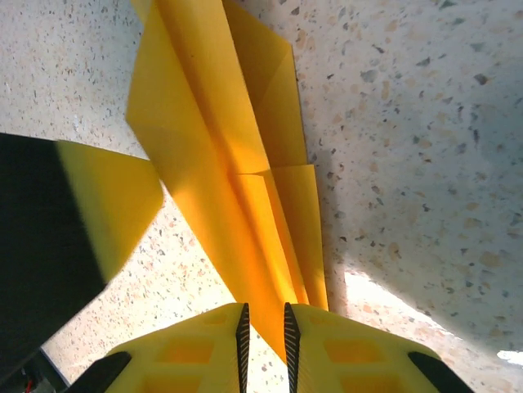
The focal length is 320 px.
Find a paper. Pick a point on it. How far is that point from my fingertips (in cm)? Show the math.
Where the fingertips would meet: pixel (267, 318), depth ~ 9.3 cm
Paper: pixel (213, 110), depth ~ 10.7 cm
Ahead = object depth - fingertip depth = 10.7 - 9.3 = 1.4 cm
Right of the fingertips ~ -1.8 cm
Down from the fingertips ~ -6.4 cm
Total distance = sqrt(ahead**2 + right**2 + down**2) = sqrt(1.4**2 + (-1.8)**2 + (-6.4)**2) = 6.8 cm
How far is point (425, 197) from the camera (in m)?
0.089
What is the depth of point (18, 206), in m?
0.067
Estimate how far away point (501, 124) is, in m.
0.075
